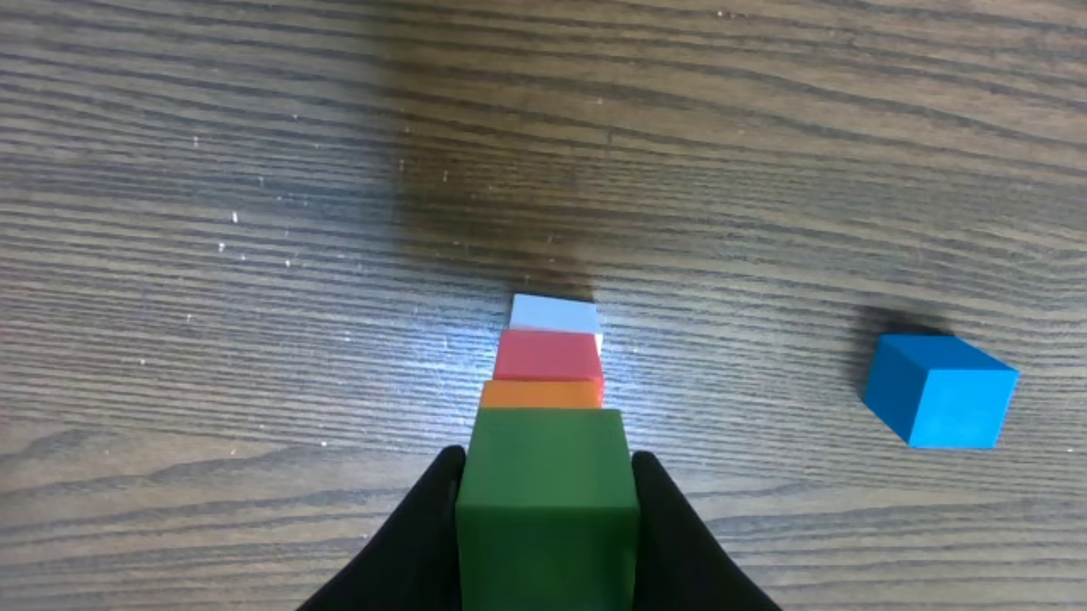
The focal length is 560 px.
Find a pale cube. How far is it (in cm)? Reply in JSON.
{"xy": [556, 314], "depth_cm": 16.8}
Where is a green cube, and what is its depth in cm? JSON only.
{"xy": [547, 520], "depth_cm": 7.6}
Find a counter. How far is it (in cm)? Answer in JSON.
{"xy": [202, 170], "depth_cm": 16.5}
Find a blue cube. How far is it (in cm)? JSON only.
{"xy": [940, 389], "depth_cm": 15.9}
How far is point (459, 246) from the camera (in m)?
0.173
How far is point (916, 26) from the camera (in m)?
0.153
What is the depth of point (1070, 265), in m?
0.174
